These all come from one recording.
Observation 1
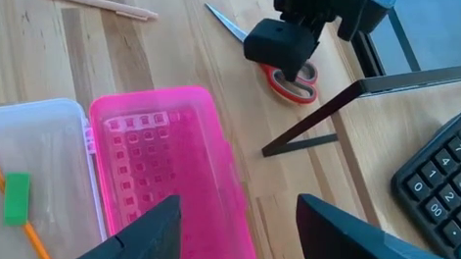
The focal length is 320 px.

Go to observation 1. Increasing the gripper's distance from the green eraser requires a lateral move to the right.
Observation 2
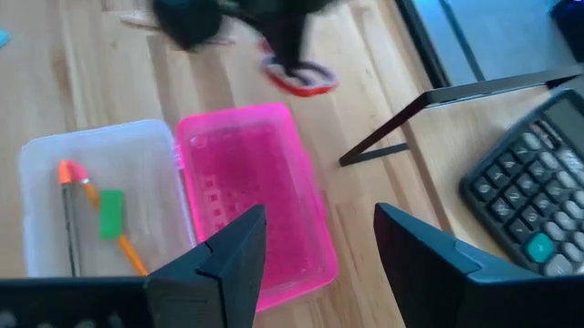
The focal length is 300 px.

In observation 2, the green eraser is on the left.
